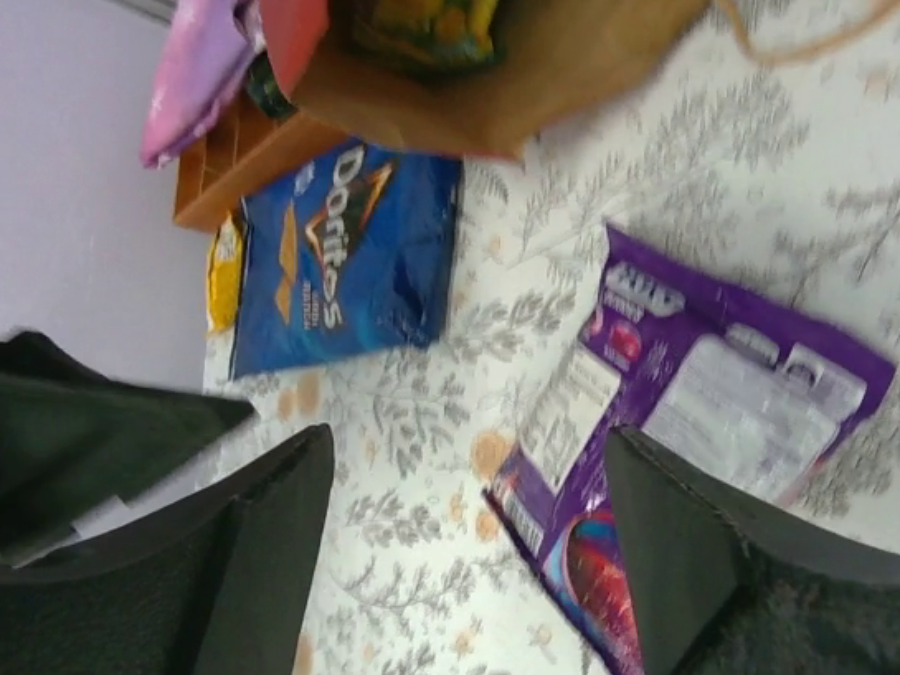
(1) To get the purple pkt at (x=750, y=387) sliding away from the green packet at (x=423, y=9), which side of it do I hit, right or left, camera view?
a. right b. left
Solution: b
(2) If objects in the photo were listed from top to bottom, which of the green packet at (x=423, y=9) or the purple pkt at (x=750, y=387) would come later?
a. the purple pkt b. the green packet
Solution: a
(3) If the image were rotated a full 360 degrees, which side would the purple pkt at (x=750, y=387) be on, right or left?
a. left b. right
Solution: b
